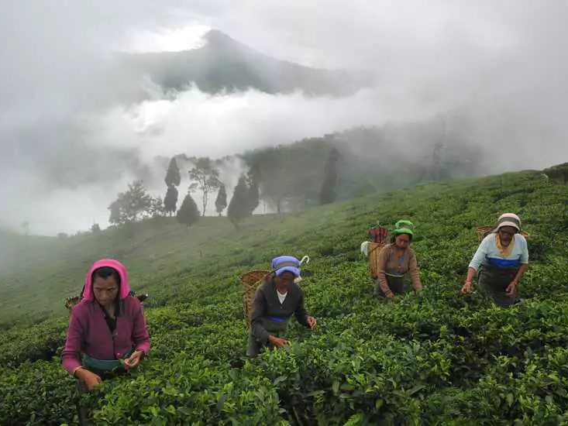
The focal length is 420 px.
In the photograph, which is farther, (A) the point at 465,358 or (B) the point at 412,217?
(B) the point at 412,217

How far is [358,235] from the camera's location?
2127cm

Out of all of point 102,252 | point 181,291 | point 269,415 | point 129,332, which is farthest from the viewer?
point 102,252

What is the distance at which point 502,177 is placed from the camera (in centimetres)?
3890

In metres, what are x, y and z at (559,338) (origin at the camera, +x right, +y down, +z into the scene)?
(3.10, 1.41, 4.74)

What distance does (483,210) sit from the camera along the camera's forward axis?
19571 mm

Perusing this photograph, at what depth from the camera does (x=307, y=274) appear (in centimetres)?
1538

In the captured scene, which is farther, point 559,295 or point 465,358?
point 559,295

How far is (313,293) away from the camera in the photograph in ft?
37.3

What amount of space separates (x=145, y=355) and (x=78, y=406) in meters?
0.82

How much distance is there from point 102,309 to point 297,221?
47212mm

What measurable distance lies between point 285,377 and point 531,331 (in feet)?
10.00

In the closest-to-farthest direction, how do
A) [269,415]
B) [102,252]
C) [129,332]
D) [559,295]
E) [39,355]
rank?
[269,415]
[129,332]
[559,295]
[39,355]
[102,252]

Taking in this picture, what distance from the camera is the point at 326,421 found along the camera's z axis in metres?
3.70

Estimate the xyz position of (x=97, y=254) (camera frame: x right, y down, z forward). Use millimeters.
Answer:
(-34071, 7591, 76716)

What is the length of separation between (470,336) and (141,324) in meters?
4.24

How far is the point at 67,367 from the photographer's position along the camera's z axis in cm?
436

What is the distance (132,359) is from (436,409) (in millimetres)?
3136

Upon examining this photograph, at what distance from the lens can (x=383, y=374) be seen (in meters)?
3.91

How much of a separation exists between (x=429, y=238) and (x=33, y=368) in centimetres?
1301

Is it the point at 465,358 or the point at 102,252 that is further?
the point at 102,252

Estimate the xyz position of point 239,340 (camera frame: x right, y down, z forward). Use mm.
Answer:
(-866, 2460, 8108)

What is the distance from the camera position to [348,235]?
2214 centimetres
